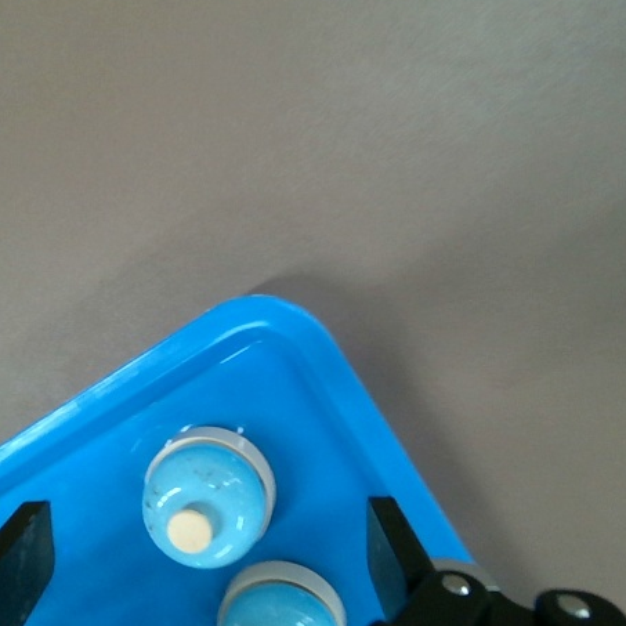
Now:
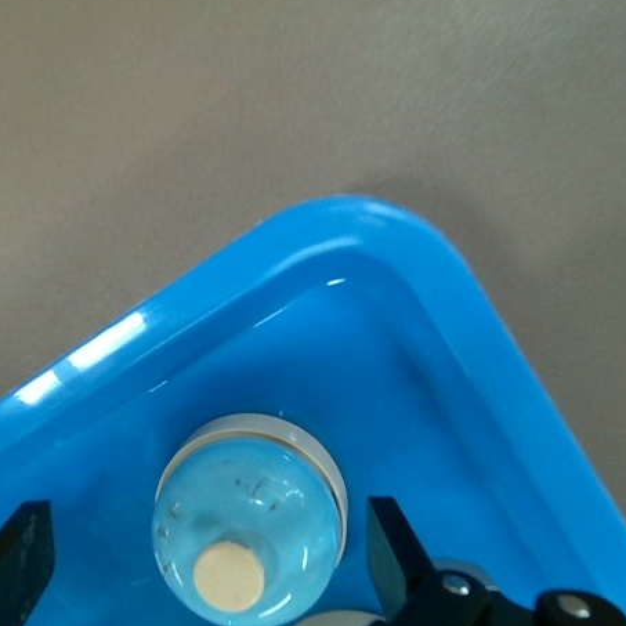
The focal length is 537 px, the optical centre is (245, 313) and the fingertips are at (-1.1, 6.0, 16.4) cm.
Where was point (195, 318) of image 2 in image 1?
[171, 366]
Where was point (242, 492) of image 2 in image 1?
[198, 478]
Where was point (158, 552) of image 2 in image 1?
[145, 517]
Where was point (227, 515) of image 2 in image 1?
[189, 493]
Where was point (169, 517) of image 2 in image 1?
[152, 494]
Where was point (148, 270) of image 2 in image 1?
[140, 330]
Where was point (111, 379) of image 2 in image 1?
[116, 404]
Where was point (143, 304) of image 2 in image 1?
[137, 357]
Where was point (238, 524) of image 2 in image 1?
[196, 499]
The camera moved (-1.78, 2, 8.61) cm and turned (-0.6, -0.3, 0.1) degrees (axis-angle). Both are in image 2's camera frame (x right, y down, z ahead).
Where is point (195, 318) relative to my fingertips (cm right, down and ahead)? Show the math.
Same point in image 1: (171, 366)
Lens distortion: small
Corrected for the turn = (171, 366) rotated by (0.6, 0.3, -0.1) degrees = (174, 360)
Disparity in y = 360 - 318 = 42 px
Pixels from centre = 360 - 313 = 47 px
Depth = (focal length * move down - pixels from centre * move ahead) / disparity = (537 * 2 - 47 * 8.61) / 42 = (1074 - 404.67) / 42 = 669.33 / 42 = 15.9 cm
Right of the camera = (x - centre x) * depth / focal length = (195 - 245) * 15.9 / 537 = -1.5 cm
Down from the camera = (y - centre y) * depth / focal length = (318 - 313) * 15.9 / 537 = 0.1 cm
Offset = (right, down, depth) - fingertips = (-1.5, 0.1, 15.9) - (-1.1, 6.0, 16.4) = (-0.4, -5.9, -0.5) cm
Between the fingers? no
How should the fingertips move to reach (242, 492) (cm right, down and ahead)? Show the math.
Same point in image 1: (198, 478)
Lens distortion: small
Corrected for the turn = (198, 478) rotated by (0.6, 0.3, -0.1) degrees = (201, 472)
Disparity in x = 201 - 242 = -41 px
Pixels from centre = 201 - 245 = -44 px
Depth = (focal length * move right - pixels from centre * move ahead) / disparity = (537 * (-1.78) - (-44) * 8.61) / (-41) = (-955.86 - (-378.84)) / (-41) = -577.02 / (-41) = 14.1 cm
Right of the camera = (x - centre x) * depth / focal length = (242 - 245) * 14.1 / 537 = -0.1 cm
Down from the camera = (y - centre y) * depth / focal length = (492 - 313) * 14.1 / 537 = 4.7 cm
Offset = (right, down, depth) - fingertips = (-0.1, 4.7, 14.1) - (-1.1, 6.0, 16.4) = (1.0, -1.3, -2.3) cm
Between the fingers? maybe
